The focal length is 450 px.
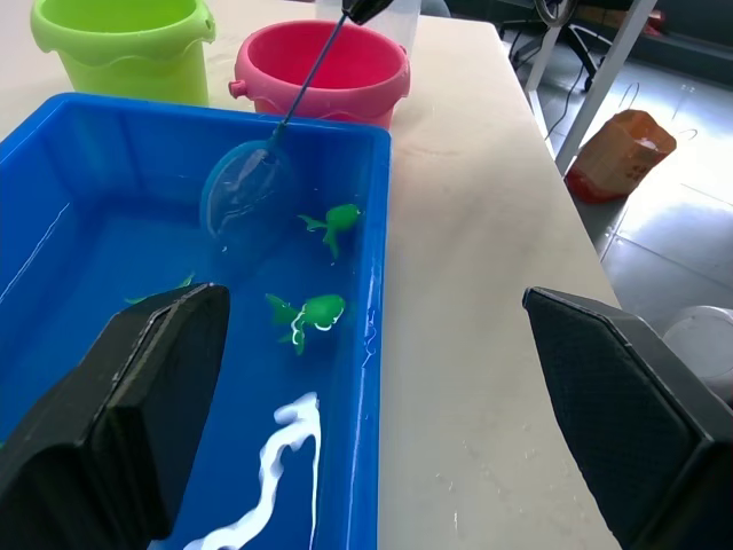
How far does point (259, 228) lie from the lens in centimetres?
26.0

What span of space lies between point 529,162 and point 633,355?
34.7 cm

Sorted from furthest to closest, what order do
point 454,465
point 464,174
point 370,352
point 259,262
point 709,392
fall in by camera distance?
point 464,174
point 259,262
point 454,465
point 370,352
point 709,392

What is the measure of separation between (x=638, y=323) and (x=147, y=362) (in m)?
0.076

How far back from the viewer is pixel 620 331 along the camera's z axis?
0.071 meters

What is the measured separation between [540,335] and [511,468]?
11.8 centimetres

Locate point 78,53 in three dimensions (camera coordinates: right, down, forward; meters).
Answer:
(-0.174, -0.137, 0.271)

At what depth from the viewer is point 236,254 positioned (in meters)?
0.249

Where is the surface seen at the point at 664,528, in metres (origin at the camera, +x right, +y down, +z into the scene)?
(0.041, 0.035, 0.061)

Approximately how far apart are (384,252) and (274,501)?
0.332 ft

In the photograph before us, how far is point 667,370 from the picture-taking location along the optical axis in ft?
0.208

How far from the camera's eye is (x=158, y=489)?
0.064m

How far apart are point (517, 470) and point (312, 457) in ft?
0.285

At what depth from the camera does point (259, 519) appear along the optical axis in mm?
154

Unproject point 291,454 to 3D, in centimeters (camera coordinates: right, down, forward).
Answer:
(-2.8, 6.8, 17.3)

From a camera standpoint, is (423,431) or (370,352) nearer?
(370,352)

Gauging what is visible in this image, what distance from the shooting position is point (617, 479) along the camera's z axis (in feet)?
0.224

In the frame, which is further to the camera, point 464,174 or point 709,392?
point 464,174

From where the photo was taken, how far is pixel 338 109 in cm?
25.2

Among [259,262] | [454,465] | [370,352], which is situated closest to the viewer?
[370,352]

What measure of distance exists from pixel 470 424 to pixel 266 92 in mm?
205

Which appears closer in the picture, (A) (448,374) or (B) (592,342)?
(B) (592,342)

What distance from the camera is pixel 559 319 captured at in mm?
87
